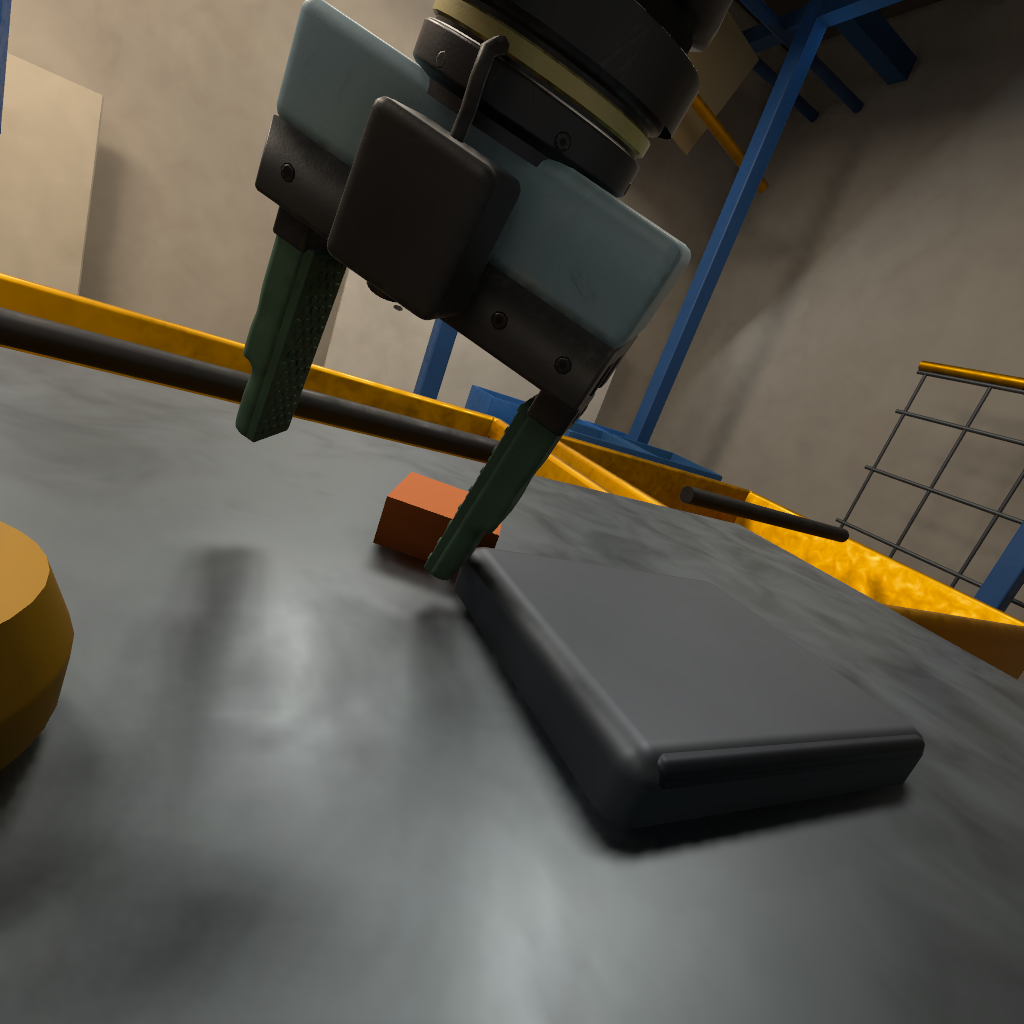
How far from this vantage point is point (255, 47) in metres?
4.414

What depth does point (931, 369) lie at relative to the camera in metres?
3.975

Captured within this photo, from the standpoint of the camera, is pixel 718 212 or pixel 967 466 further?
pixel 718 212

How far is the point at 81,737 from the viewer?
108 mm

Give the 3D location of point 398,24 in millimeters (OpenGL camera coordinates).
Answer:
(-963, 4136, -4729)

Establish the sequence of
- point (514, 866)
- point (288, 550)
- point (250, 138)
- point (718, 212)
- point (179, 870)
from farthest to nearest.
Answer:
point (718, 212), point (250, 138), point (288, 550), point (514, 866), point (179, 870)

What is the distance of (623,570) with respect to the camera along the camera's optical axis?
25.8 centimetres

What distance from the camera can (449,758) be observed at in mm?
137

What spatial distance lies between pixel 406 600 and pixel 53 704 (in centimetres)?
11.0

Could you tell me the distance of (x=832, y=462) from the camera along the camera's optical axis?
5.063 meters

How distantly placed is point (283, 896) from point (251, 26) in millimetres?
6086

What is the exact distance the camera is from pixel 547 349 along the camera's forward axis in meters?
0.146

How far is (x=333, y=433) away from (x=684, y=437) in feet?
21.884

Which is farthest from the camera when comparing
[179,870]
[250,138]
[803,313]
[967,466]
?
[803,313]

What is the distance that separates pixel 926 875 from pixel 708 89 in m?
6.429

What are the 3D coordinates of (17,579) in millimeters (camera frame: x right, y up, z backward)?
(-86, -12, -97)

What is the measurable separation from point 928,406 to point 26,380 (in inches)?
219.39

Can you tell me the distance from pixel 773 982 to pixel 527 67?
0.637 feet

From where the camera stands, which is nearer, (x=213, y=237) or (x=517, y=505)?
(x=517, y=505)

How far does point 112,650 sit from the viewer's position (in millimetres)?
131

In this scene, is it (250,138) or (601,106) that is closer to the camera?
(601,106)

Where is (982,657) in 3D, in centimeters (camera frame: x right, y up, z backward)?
(147.0, -45.5, -174.2)

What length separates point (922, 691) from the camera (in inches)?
12.21
